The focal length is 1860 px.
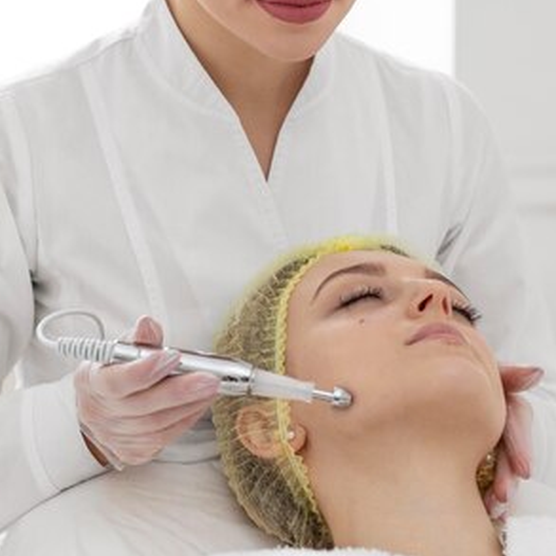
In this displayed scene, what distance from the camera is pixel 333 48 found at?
5.63ft

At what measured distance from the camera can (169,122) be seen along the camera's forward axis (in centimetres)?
162

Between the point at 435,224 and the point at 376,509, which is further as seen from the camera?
the point at 435,224

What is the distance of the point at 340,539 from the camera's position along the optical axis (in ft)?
4.82

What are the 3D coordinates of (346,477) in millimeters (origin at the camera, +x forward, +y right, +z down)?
(1470, 54, 156)

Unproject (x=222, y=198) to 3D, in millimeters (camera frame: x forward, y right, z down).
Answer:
(1620, -48, -69)

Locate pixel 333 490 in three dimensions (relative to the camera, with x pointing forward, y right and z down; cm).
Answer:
(148, 4, 17)

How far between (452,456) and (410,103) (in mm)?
405

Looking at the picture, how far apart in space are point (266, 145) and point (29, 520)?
397mm

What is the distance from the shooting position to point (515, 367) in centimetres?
159

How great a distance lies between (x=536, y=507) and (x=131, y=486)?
1.25ft

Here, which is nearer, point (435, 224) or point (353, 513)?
point (353, 513)

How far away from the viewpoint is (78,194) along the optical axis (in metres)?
1.59

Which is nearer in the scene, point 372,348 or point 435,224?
point 372,348

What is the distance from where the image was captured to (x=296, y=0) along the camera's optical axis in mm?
1485

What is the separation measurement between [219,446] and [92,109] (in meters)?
0.31

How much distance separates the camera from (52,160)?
1582mm

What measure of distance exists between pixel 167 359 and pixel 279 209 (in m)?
0.36

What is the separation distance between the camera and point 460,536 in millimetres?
1456

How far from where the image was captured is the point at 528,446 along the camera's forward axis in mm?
1589

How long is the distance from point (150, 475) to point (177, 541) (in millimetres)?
97
